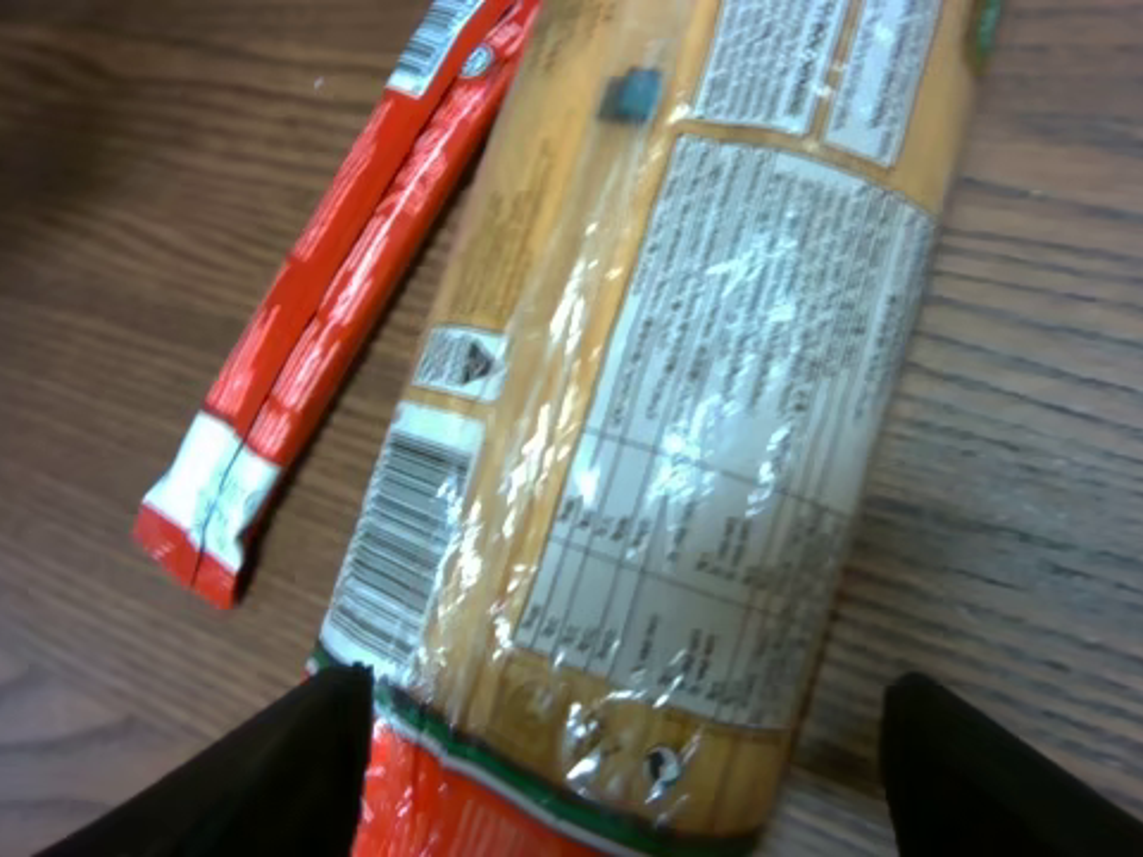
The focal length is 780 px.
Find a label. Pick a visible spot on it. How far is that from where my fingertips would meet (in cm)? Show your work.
Where the fingertips would meet: at (629, 709), depth ≈ 9.5 cm
Label: at (682, 586), depth ≈ 10.7 cm
Ahead = object depth - fingertip depth = 10.7 - 9.5 = 1.2 cm
Right of the fingertips ≈ 0.7 cm
Down from the fingertips ≈ -1.3 cm
Straight-line distance = √(ahead² + right² + down²) = √(1.2² + 0.7² + (-1.3)²) = 1.9 cm
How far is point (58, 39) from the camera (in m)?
0.224
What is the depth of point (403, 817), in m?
0.111
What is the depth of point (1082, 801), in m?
0.062
